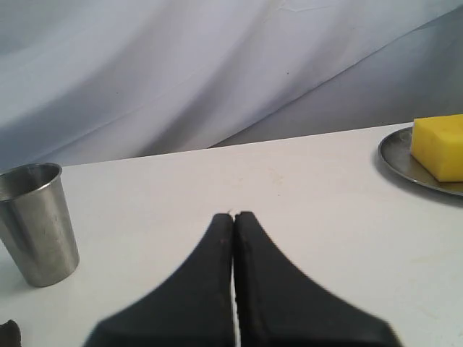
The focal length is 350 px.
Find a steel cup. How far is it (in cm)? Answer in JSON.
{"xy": [40, 221], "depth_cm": 36.0}
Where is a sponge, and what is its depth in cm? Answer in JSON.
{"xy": [441, 144], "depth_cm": 47.0}
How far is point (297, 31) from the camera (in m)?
0.774
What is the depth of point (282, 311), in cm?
6.2
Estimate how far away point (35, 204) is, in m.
0.347
